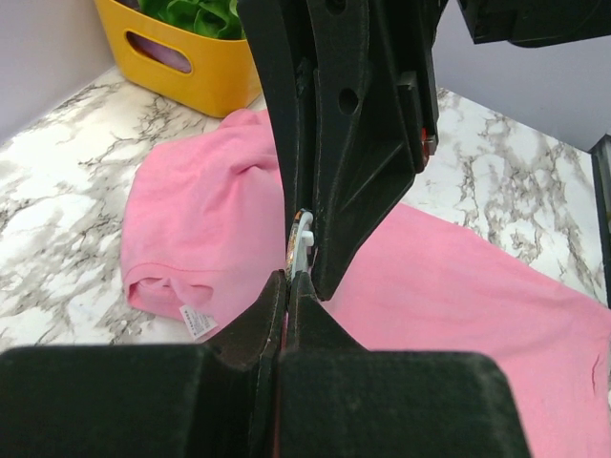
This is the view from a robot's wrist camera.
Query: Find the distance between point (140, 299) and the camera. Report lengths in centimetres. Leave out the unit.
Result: 33.3
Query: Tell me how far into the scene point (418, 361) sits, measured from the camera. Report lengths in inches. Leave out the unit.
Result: 1.3
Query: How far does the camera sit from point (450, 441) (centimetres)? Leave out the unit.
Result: 2.9
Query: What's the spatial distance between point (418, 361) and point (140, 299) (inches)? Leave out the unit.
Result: 13.5
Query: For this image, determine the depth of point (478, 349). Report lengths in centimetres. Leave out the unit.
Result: 37.8
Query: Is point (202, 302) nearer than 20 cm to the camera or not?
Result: No
